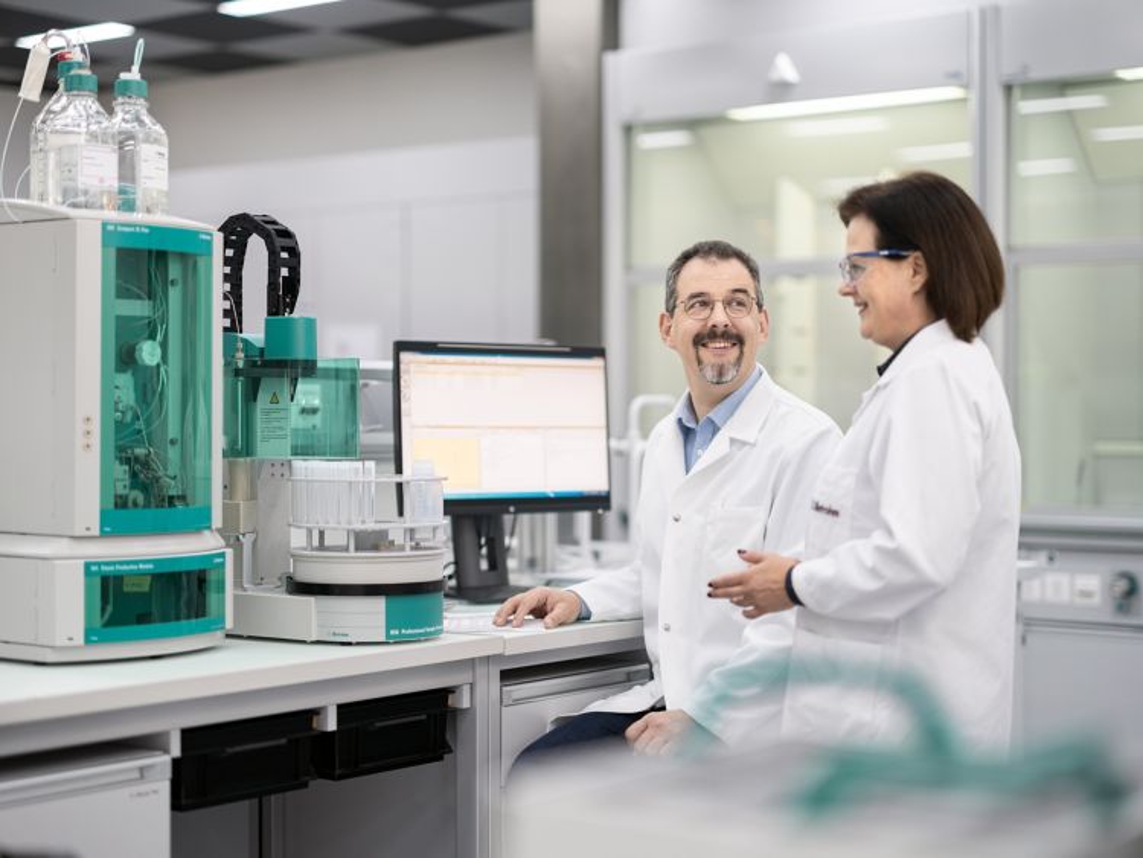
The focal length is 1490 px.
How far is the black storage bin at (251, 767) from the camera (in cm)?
202.1
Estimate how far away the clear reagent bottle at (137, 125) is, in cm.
216.6
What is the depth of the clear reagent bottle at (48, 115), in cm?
214.3
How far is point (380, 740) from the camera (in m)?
2.242
